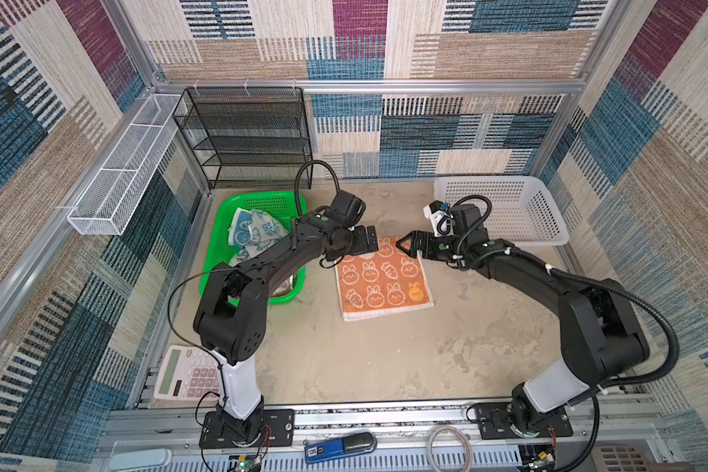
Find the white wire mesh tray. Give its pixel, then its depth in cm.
(109, 205), 71.6 cm
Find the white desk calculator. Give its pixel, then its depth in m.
(186, 373), 0.806 m
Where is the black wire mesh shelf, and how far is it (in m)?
(238, 137), 1.114 m
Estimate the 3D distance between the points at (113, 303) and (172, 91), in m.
0.572
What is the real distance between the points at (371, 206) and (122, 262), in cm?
72.0
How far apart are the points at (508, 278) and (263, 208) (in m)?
0.756
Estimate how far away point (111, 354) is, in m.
0.785
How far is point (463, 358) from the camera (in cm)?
84.3
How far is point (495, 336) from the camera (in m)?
0.881
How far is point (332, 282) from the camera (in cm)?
97.6
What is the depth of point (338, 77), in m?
0.963
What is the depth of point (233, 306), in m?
0.531
